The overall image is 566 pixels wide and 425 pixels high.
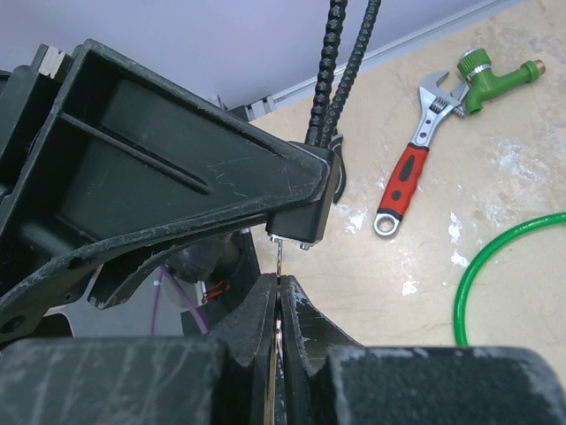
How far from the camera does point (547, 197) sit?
45.2 centimetres

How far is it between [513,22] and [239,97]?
436 mm

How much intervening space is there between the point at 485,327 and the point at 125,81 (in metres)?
0.445

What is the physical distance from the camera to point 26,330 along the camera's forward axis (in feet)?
0.430

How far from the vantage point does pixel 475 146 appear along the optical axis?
502 mm

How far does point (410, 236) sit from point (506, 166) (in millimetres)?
149

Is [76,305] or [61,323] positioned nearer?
[61,323]

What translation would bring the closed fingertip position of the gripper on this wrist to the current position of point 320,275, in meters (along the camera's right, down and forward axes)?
(0.051, 0.056, 0.361)

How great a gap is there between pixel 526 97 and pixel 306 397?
0.582m

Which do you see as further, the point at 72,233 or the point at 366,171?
the point at 366,171

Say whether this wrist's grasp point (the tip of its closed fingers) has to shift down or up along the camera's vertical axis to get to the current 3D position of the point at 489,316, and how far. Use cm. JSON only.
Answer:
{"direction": "down", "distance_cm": 8.9}

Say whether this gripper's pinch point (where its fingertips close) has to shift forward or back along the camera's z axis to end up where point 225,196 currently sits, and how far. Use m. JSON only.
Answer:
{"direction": "back", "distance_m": 0.029}

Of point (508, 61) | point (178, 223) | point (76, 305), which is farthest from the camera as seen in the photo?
point (76, 305)

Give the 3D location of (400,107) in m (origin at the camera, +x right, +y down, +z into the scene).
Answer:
(0.170, -0.152, 0.557)

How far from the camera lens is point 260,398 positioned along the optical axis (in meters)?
0.049

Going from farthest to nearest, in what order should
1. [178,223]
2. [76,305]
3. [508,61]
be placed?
[76,305] → [508,61] → [178,223]

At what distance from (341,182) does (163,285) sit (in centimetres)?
30.3

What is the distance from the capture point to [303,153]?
0.115 meters

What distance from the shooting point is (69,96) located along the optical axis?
0.365ft

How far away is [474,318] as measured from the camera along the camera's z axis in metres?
0.432

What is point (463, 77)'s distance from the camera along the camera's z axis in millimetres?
531

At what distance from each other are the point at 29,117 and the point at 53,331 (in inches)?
4.47

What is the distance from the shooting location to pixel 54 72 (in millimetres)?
118

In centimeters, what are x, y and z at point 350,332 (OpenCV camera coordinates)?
(8.3, 14.8, 47.0)

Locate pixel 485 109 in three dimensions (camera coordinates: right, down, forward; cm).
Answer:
(27.4, -13.9, 51.5)

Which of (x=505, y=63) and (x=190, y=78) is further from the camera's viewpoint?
(x=190, y=78)

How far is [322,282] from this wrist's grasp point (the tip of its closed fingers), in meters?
0.366
